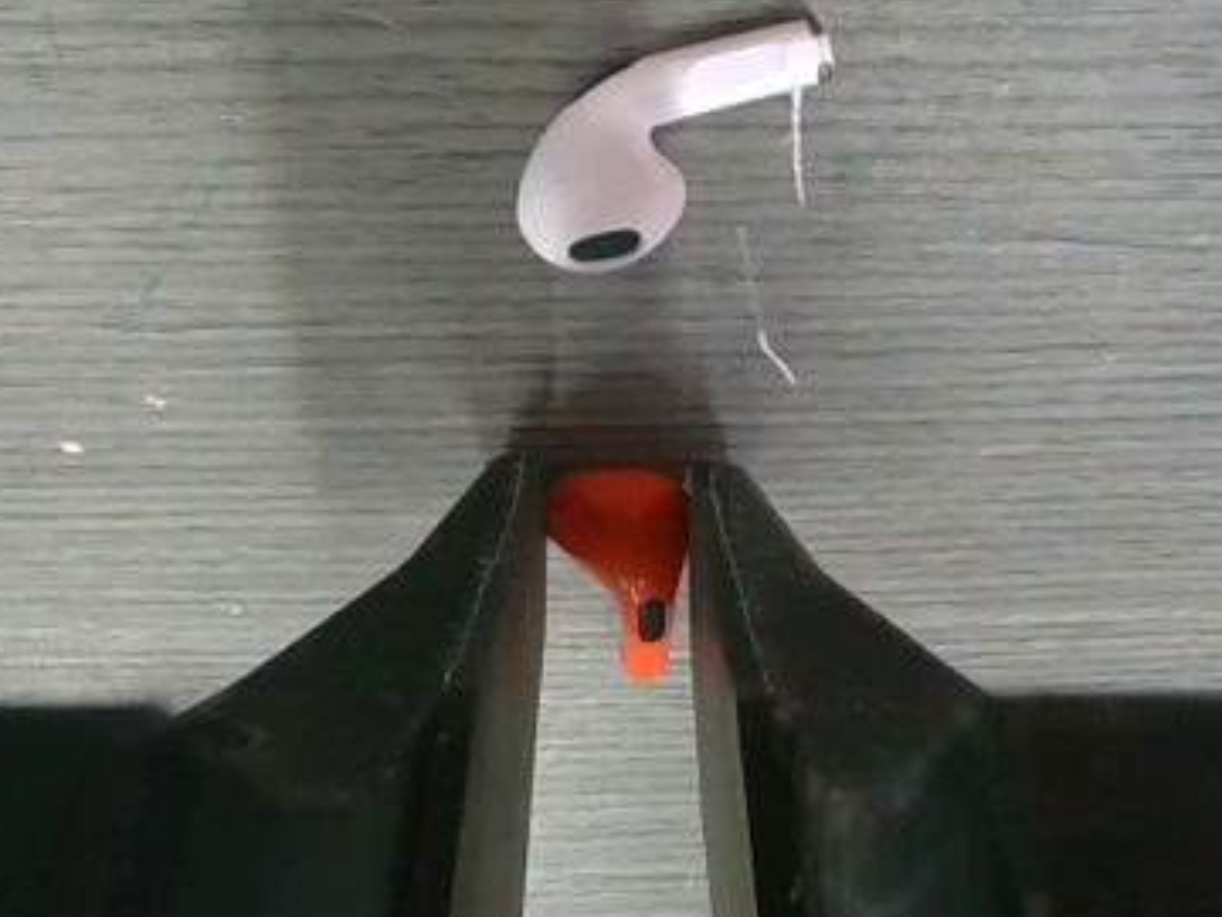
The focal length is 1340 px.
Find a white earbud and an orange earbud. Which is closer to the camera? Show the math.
White earbud: at (599, 188), depth ≈ 11.9 cm
Orange earbud: at (612, 517), depth ≈ 14.4 cm
Depths: 11.9 < 14.4
Closer: white earbud
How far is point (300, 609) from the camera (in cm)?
16.0
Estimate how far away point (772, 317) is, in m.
0.142
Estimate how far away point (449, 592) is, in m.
0.103
